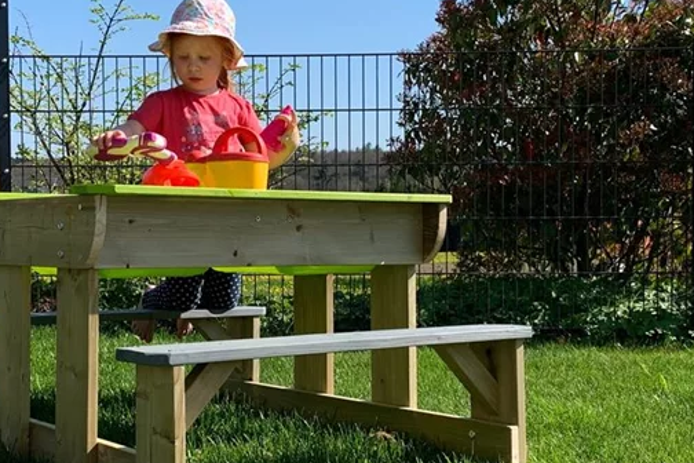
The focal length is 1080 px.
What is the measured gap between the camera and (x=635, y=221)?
7.39m

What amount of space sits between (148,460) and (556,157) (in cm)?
502

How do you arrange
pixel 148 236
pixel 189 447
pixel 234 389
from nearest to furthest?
pixel 148 236 → pixel 189 447 → pixel 234 389

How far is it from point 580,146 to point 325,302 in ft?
11.3

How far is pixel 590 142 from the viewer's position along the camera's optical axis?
23.8 feet

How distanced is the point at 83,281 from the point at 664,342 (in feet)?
15.2

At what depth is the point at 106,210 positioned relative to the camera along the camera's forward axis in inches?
114

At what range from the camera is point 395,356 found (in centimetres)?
385

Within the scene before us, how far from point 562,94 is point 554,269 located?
3.83 ft

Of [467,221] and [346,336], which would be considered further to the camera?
[467,221]

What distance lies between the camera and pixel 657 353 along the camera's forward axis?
20.5 feet

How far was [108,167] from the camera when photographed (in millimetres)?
7334

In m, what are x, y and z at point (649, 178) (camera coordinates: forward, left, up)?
(7.38, -2.02, 0.35)

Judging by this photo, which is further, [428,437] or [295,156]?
[295,156]

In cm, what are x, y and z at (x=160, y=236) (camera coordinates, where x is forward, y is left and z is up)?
(304, 53, -1)

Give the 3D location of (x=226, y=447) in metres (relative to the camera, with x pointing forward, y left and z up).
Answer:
(3.54, 0.40, -0.71)

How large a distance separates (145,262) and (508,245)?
4620 mm

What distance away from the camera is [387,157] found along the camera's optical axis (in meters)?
7.49

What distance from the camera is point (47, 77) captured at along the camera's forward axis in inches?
302

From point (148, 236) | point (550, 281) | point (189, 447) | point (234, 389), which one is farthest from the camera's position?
point (550, 281)

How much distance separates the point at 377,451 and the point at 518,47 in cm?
502

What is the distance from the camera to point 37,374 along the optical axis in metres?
4.87

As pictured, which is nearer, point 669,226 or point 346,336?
point 346,336
